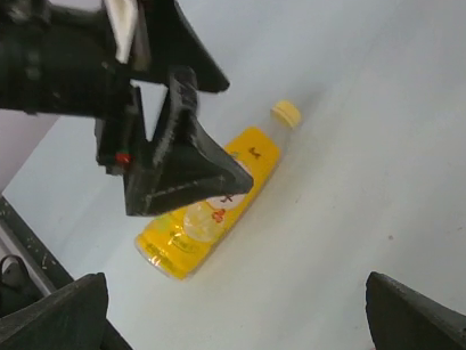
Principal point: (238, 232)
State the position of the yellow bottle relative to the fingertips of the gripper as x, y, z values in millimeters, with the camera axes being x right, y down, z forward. (-60, -8, 296)
